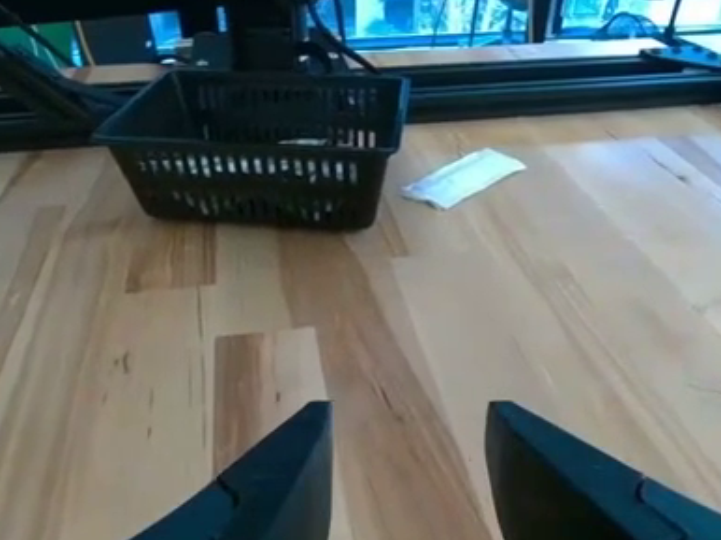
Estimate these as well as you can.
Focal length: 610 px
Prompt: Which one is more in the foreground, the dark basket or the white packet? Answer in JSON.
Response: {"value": "dark basket"}

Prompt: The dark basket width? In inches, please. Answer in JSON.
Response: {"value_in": 5.9}

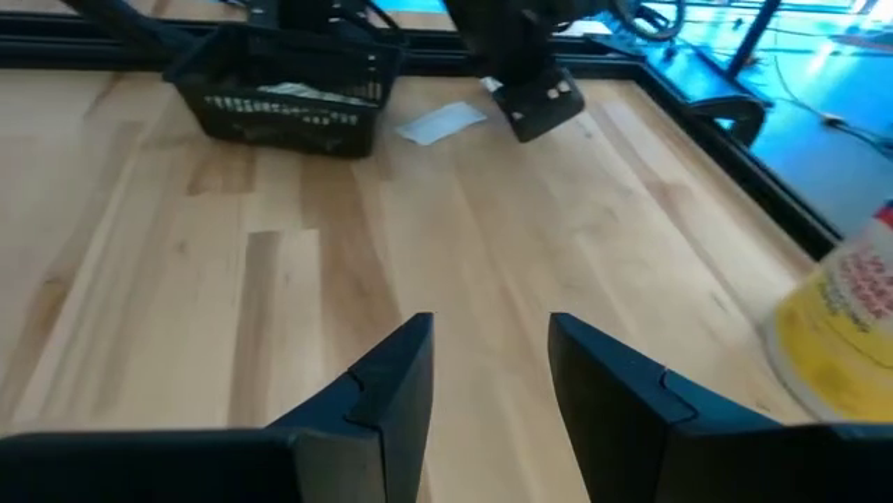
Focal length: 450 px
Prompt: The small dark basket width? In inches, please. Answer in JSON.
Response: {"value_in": 6.1}

